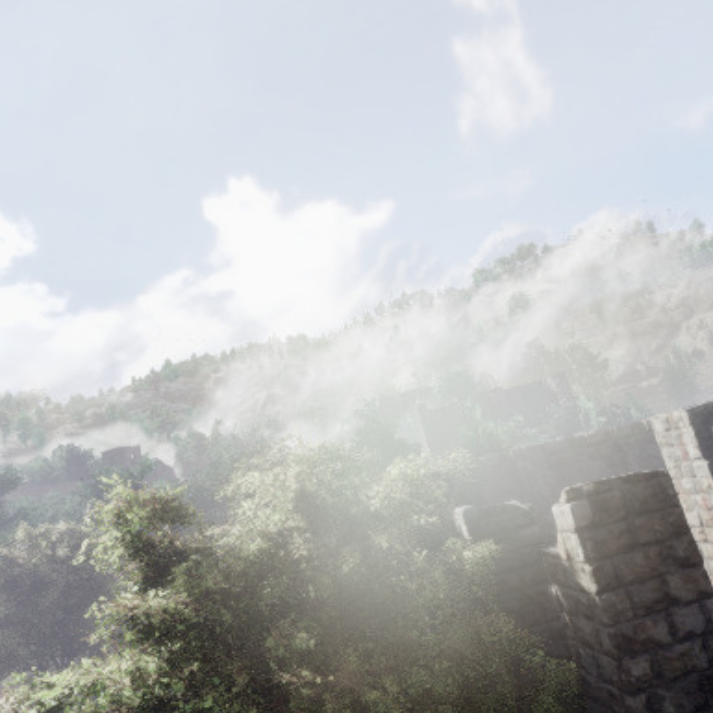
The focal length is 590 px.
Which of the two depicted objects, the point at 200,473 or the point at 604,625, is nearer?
the point at 604,625

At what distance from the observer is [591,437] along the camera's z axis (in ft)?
73.6

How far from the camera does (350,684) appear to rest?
6.02 meters

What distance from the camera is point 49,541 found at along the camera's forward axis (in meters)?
27.3

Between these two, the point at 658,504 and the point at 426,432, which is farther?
the point at 426,432

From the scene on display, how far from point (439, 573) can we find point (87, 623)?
22687mm

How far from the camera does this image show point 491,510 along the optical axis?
37.0 ft

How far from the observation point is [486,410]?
72668 mm

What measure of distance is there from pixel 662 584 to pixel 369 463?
11.3 m

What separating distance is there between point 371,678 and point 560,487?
57.4ft

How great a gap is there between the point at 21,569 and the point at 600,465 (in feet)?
79.0

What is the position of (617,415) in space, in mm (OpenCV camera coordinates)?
(28188, 6524, 65374)

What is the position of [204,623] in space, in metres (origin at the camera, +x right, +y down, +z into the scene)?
(-1.81, 3.17, 7.02)

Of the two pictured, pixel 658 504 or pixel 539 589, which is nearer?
pixel 658 504

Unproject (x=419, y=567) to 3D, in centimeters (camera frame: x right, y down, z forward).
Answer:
(103, 353, 997)

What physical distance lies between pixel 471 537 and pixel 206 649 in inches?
182

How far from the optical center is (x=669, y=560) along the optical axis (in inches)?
265

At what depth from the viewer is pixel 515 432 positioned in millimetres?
63223

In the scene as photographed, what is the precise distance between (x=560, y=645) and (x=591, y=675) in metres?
4.01

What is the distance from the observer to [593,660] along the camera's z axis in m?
7.01

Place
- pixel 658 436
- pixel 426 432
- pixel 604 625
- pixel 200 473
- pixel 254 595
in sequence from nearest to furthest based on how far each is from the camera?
pixel 604 625
pixel 254 595
pixel 658 436
pixel 200 473
pixel 426 432

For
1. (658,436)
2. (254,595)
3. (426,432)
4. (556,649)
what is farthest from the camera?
(426,432)

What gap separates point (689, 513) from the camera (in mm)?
12673
